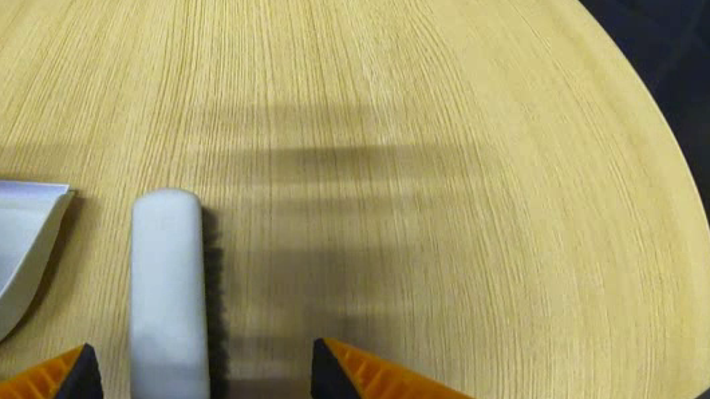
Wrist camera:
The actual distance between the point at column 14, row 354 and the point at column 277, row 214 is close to 18 cm.
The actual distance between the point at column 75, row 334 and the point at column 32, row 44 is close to 30 cm.
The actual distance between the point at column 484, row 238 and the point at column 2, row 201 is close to 30 cm.
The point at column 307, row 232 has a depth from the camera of 24 cm.
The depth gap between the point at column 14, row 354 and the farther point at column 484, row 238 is 8 cm.
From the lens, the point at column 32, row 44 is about 28 cm away.
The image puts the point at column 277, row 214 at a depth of 24 cm.
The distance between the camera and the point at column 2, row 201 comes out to 20 cm.
